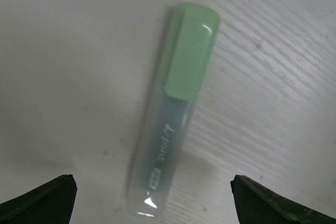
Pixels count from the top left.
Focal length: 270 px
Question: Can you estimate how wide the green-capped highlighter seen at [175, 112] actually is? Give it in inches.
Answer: ~1.0 in.

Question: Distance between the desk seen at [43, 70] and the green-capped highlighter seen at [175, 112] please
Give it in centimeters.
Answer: ~7.3 cm.

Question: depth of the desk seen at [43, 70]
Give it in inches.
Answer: ~5.6 in.

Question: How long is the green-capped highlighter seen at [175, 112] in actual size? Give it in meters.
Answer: ~0.122 m.

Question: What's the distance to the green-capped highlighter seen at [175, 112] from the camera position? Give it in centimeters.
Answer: ~14.3 cm.

